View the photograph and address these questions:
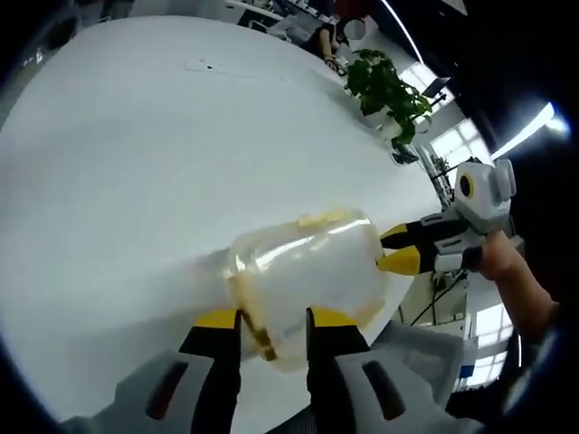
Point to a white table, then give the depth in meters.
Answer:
[136, 163], 0.157 meters

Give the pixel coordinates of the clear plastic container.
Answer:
[308,276]

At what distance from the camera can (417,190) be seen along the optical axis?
0.707m

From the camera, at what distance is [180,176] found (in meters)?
0.183

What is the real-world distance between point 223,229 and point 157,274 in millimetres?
82

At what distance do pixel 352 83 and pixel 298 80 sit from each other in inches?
9.87

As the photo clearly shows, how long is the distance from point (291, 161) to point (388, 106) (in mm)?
507

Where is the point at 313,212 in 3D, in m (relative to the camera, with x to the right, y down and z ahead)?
(0.043, -0.010, 0.272)

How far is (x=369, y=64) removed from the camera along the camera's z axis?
438 mm

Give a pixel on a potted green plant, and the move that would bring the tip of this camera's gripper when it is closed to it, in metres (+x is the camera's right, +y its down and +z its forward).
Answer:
(387,90), offset (0.344, -0.469, 0.329)

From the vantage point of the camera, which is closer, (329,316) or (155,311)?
(329,316)

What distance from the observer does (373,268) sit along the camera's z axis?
19.8 cm

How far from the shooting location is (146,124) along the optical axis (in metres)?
0.175

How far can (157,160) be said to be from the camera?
0.569 ft

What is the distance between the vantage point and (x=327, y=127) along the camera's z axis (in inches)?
16.09

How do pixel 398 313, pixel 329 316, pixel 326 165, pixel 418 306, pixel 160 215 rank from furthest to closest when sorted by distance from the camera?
pixel 418 306, pixel 398 313, pixel 326 165, pixel 160 215, pixel 329 316

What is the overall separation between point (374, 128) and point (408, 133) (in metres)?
0.133

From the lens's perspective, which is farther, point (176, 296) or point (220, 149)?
point (220, 149)

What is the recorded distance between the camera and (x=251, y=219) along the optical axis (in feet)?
0.700

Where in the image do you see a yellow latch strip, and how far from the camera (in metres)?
(260, 339), 0.118 metres

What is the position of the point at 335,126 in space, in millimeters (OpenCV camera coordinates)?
(133, -238, 438)
